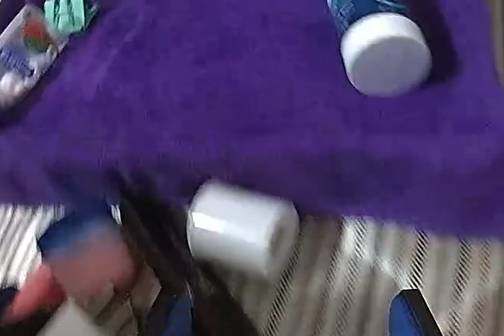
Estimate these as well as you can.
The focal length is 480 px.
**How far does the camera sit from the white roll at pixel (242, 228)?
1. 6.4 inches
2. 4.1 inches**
1. 6.4 inches

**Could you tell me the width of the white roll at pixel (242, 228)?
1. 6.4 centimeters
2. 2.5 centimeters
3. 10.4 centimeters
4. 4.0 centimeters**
4. 4.0 centimeters

